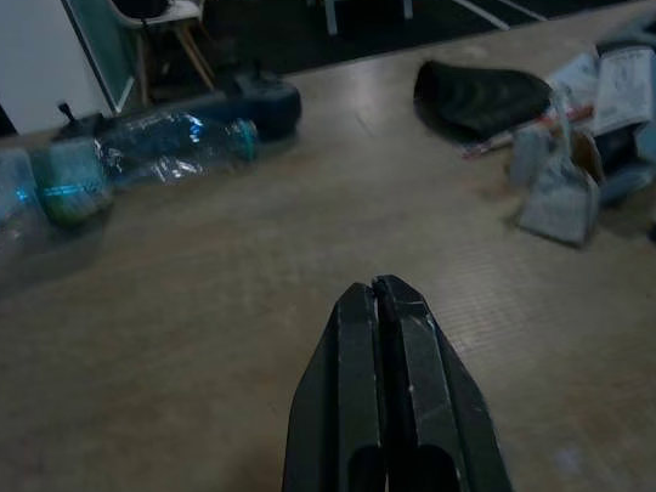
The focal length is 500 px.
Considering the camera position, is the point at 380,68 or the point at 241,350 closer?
the point at 241,350

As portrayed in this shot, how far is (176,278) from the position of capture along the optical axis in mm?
285

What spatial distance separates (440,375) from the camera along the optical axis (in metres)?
0.074

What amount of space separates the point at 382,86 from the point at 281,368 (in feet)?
1.058

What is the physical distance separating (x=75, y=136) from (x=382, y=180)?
24.1 cm

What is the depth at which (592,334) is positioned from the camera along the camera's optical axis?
21.1 centimetres

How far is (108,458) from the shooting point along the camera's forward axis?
203mm

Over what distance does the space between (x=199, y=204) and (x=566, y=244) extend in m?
0.231

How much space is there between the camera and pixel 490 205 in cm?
29.5

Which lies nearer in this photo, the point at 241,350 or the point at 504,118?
the point at 241,350

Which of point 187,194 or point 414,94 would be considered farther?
point 414,94

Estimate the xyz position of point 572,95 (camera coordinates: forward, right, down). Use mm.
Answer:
(394, 198, -122)

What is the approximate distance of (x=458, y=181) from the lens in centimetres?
32.1

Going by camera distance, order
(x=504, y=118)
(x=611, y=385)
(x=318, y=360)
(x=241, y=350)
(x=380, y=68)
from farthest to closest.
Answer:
(x=380, y=68) > (x=504, y=118) > (x=241, y=350) > (x=611, y=385) > (x=318, y=360)

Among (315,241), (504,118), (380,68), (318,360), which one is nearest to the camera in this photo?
(318,360)

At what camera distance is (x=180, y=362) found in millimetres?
237

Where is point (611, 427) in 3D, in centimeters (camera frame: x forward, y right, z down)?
(17.8, 10.2, 6.5)

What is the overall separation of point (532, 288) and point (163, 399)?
177 mm

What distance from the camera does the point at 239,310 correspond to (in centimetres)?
25.8

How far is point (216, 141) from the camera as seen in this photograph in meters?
0.376

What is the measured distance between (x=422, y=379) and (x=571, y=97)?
1.285ft

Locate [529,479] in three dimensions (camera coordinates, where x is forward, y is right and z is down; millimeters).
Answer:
(169, 69, 79)

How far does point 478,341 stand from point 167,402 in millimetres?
138
